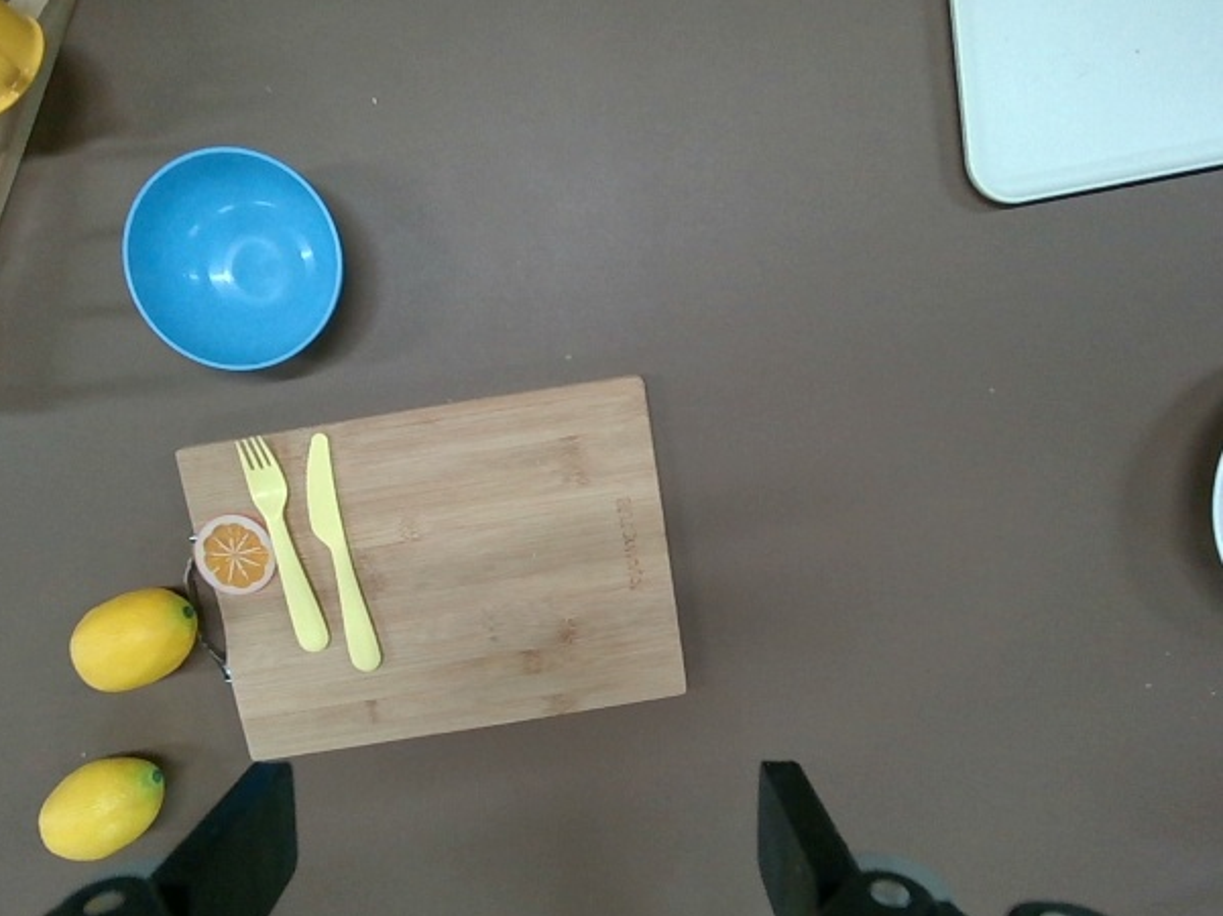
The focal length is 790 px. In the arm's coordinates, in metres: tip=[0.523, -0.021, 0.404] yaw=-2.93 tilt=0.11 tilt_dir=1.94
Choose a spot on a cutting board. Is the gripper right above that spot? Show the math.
Cutting board: pixel (505, 532)
Going straight down, the gripper lands at: (554, 461)
Gap right in the picture: about -0.036 m
Gap up in the picture: about -0.050 m
Picture right, in the arm's axes = (cos(yaw), sin(yaw)) = (cos(-2.93), sin(-2.93)) = (-0.978, -0.210)
Picture up, in the arm's axes = (-sin(yaw), cos(yaw)) = (0.210, -0.978)
Move = gap right * picture right + gap up * picture up = -0.036 * (-0.978, -0.210) + (-0.050) * (0.210, -0.978) = (0.025, 0.056) m
Goal = tip + move = (0.523, -0.021) + (0.025, 0.056) = (0.548, 0.035) m
Length of the move = sqrt(0.025^2 + 0.056^2) = 0.061 m
Lined up (within 0.02 m)? 0.061 >= 0.02, so no
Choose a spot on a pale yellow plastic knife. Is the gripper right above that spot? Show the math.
Pale yellow plastic knife: pixel (320, 483)
Going straight down, the gripper lands at: (554, 461)
Gap right in the picture: about -0.163 m
Gap up in the picture: about -0.011 m
Picture right, in the arm's axes = (cos(yaw), sin(yaw)) = (cos(-2.93), sin(-2.93)) = (-0.978, -0.210)
Picture up, in the arm's axes = (-sin(yaw), cos(yaw)) = (0.210, -0.978)
Move = gap right * picture right + gap up * picture up = -0.163 * (-0.978, -0.210) + (-0.011) * (0.210, -0.978) = (0.157, 0.045) m
Goal = tip + move = (0.523, -0.021) + (0.157, 0.045) = (0.680, 0.024) m
Length of the move = sqrt(0.157^2 + 0.045^2) = 0.163 m
Lined up (within 0.02 m)? 0.163 >= 0.02, so no
